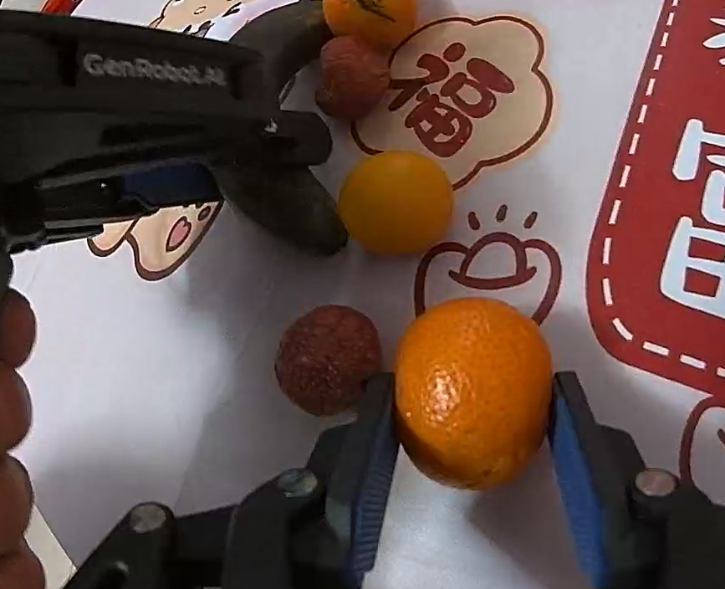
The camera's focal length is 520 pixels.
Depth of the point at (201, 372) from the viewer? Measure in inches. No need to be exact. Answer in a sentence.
The point at (201, 372) lies at roughly 7 inches from the camera.
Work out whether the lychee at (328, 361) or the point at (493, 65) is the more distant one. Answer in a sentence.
Of the lychee at (328, 361) and the point at (493, 65), the one farther from the camera is the point at (493, 65).
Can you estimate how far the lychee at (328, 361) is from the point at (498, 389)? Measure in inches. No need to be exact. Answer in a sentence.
The distance separating the point at (498, 389) and the lychee at (328, 361) is roughly 2 inches.
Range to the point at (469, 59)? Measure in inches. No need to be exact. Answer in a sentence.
Looking through the camera, the point at (469, 59) is about 7 inches away.
